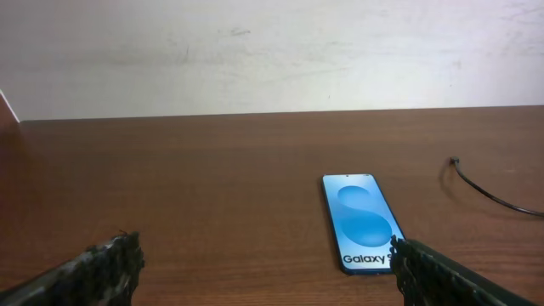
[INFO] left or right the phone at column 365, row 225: right
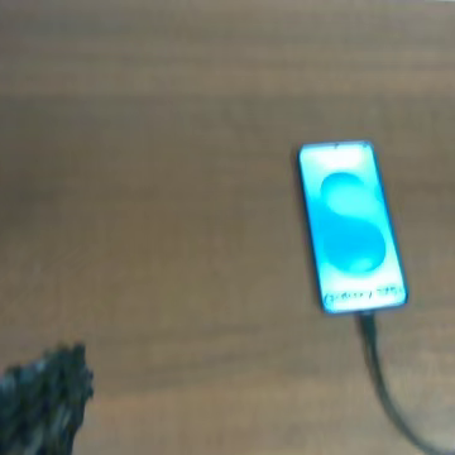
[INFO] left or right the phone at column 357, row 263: right
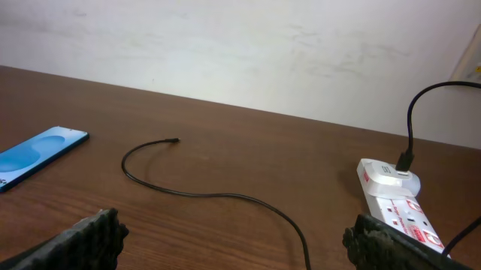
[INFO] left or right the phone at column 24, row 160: left
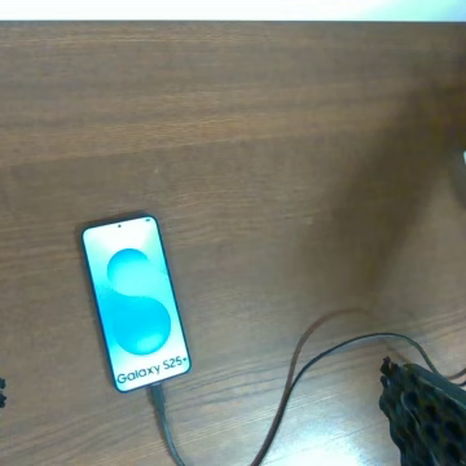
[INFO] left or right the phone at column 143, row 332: left
